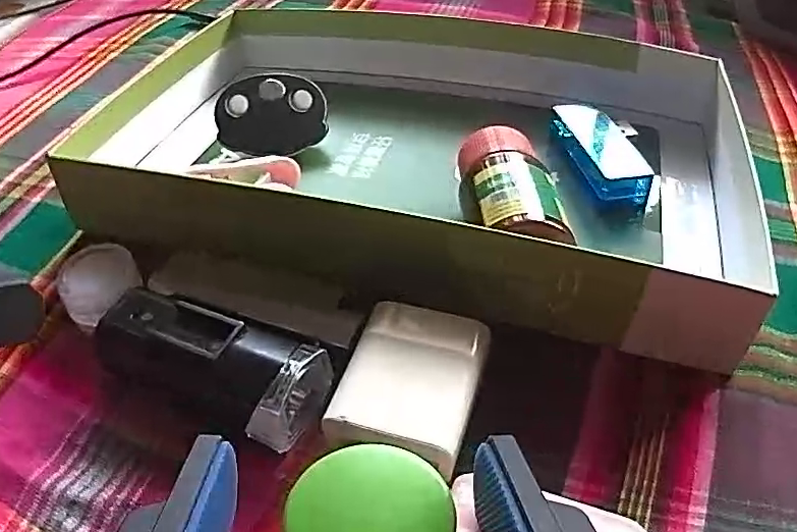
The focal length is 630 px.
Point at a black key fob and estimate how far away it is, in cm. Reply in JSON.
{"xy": [270, 111], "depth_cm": 24.6}
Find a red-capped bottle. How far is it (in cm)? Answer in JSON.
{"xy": [507, 193], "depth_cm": 17.5}
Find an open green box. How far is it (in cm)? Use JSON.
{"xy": [405, 244], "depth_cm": 17.1}
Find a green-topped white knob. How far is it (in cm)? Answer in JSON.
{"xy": [369, 524], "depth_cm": 11.4}
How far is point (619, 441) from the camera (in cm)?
15.2
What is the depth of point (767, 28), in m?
0.317
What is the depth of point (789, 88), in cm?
28.4
